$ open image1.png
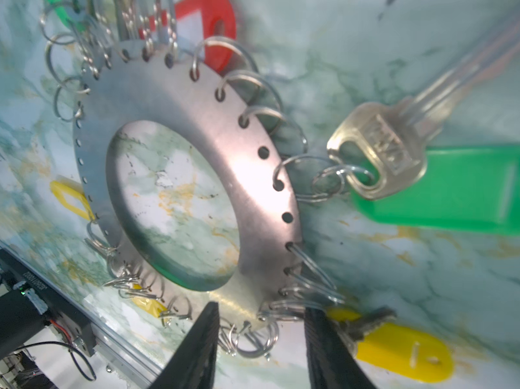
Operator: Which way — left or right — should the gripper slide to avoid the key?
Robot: left
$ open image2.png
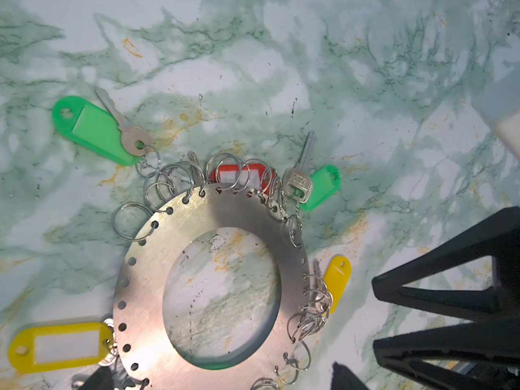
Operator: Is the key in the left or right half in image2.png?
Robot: left
